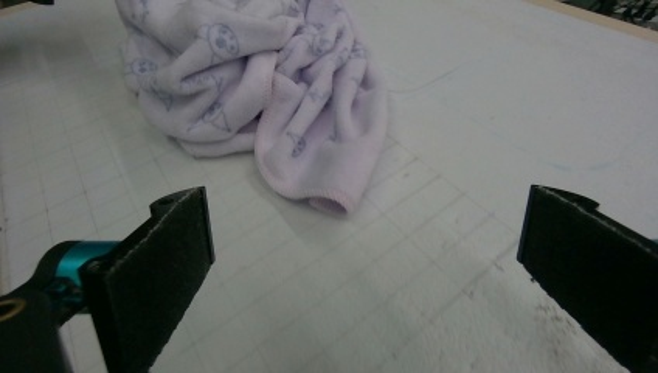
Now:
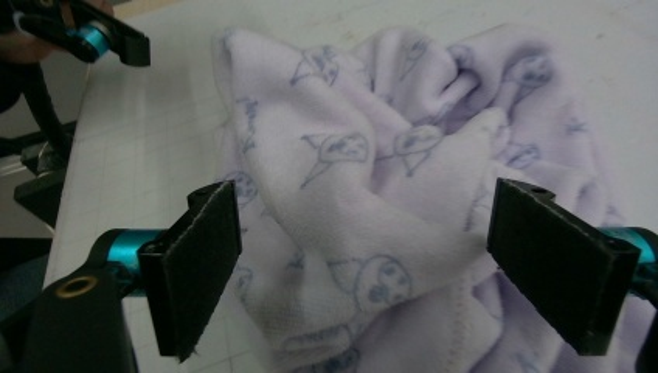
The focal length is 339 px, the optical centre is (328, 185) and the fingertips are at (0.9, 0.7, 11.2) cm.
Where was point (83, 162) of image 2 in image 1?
[4, 99]
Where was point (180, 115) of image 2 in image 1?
[83, 63]
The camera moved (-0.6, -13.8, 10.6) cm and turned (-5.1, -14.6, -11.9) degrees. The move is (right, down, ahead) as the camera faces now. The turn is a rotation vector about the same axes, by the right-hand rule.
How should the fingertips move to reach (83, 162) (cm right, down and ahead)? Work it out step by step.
Match in image 1: (4, 99)
Lens distortion: small
With the camera's turn undone = (4, 99) rotated by (5.1, 14.6, 11.9) degrees = (154, 36)
Shift in y = 36 - 162 = -126 px
Pixels from centre = 36 - 185 = -149 px
Depth = (focal length * move down - pixels from centre * move ahead) / shift = (339 * (-13.8) - (-149) * 10.6) / (-126) = (-4678.2 - (-1579.4)) / (-126) = -3098.8 / (-126) = 24.6 cm
Right of the camera ≈ -18.0 cm
Down from the camera ≈ -1.7 cm
Offset = (right, down, depth) - fingertips = (-18.0, -1.7, 24.6) - (0.9, 0.7, 11.2) = (-18.9, -2.4, 13.4) cm
Would the fingertips close on that exact spot? no
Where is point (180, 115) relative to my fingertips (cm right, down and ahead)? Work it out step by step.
Match in image 1: (83, 63)
Lens distortion: small
With the camera's turn undone = (83, 63) rotated by (5.1, 14.6, 11.9) degrees = (218, 10)
Shift in y = 10 - 115 = -105 px
Pixels from centre = 10 - 185 = -175 px
Depth = (focal length * move down - pixels from centre * move ahead) / shift = (339 * (-13.8) - (-175) * 10.6) / (-105) = (-4678.2 - (-1855)) / (-105) = -2823.2 / (-105) = 26.9 cm
Right of the camera = (x - centre x) * depth / focal length = (180 - 328) * 26.9 / 339 = -11.7 cm
Down from the camera = (y - centre y) * depth / focal length = (115 - 185) * 26.9 / 339 = -5.6 cm
Offset = (right, down, depth) - fingertips = (-11.7, -5.6, 26.9) - (0.9, 0.7, 11.2) = (-12.6, -6.3, 15.7) cm
Would the fingertips close on that exact spot? no
